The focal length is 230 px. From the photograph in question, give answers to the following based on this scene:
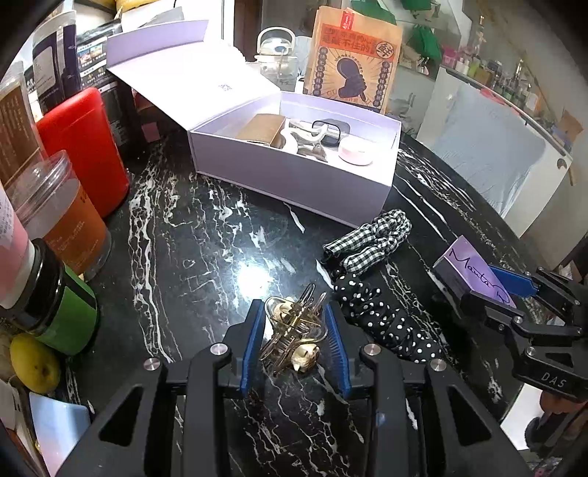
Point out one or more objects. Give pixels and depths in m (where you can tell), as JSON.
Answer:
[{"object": "checked scrunchie", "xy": [371, 239], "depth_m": 0.178}, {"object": "polka-dot scrunchie", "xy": [382, 319], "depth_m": 0.136}, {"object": "brown paper bag", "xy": [353, 55]}, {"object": "red canister", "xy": [88, 147]}, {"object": "open lilac storage box", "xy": [294, 176], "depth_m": 0.200}]

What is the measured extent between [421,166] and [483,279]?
0.843 ft

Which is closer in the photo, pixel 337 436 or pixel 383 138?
pixel 337 436

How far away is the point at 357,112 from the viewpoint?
310mm

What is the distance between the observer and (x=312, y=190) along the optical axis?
204 mm

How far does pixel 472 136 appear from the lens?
0.574m

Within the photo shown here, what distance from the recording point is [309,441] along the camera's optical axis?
10.3cm

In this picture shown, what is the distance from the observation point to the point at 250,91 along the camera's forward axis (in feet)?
0.933

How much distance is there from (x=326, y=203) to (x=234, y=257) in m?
0.098

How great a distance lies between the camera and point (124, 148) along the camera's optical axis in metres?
0.260

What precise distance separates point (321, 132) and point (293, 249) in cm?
15.3

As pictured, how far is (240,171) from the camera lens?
22.4 cm

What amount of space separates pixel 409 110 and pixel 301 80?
5.948ft

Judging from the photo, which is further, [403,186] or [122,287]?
[403,186]

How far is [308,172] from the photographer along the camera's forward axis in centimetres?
19.0

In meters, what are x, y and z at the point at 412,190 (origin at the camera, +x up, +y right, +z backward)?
(0.078, 0.160, -0.266)

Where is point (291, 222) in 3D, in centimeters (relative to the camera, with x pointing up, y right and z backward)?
(2.5, -0.1, -21.2)

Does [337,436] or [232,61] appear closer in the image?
[337,436]
